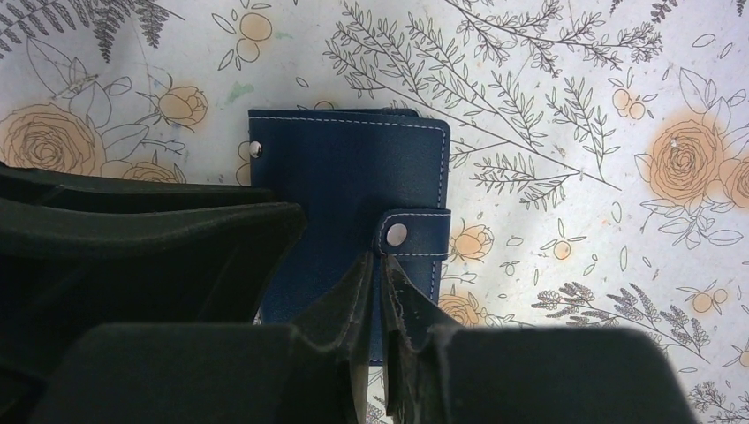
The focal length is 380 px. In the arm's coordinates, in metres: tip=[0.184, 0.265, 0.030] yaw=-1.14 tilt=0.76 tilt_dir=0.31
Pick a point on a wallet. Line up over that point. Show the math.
Wallet: at (350, 162)
Going straight down, the gripper lands at: (374, 258)
Gap right in the image: about -0.009 m
Gap up in the image: about 0.040 m
Image right, in the arm's axes = (cos(yaw), sin(yaw)) = (cos(-1.14), sin(-1.14)) = (0.418, -0.909)
Image up, in the arm's axes = (-sin(yaw), cos(yaw)) = (0.909, 0.418)
Move = gap right * image right + gap up * image up = -0.009 * (0.418, -0.909) + 0.040 * (0.909, 0.418) = (0.033, 0.025) m
Target = tip + move = (0.184, 0.265) + (0.033, 0.025) = (0.217, 0.290) m
Length of the move = sqrt(0.033^2 + 0.025^2) = 0.041 m
Lined up to begin with (within 0.02 m)? 0.041 >= 0.02, so no
